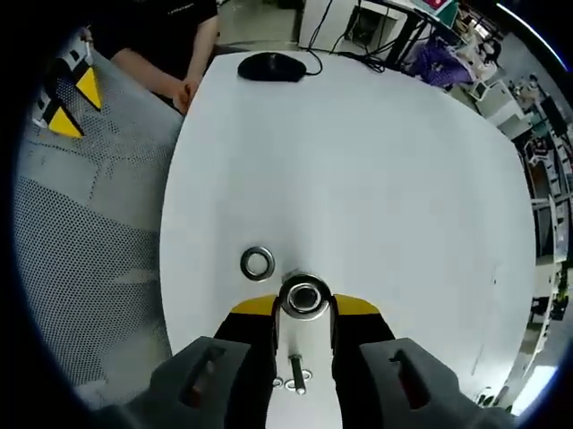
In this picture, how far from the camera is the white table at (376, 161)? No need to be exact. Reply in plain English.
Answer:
Its depth is about 9 in.
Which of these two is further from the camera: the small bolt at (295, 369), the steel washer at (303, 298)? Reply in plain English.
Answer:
My answer is the small bolt.
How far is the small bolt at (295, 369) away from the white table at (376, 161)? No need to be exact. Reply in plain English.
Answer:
Just about 11 in.
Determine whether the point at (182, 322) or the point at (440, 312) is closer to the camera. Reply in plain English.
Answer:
The point at (182, 322), I think.
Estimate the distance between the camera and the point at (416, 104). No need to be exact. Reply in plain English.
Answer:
The depth is 11 in.
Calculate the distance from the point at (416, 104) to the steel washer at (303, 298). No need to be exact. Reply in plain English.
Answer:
Around 16 in.
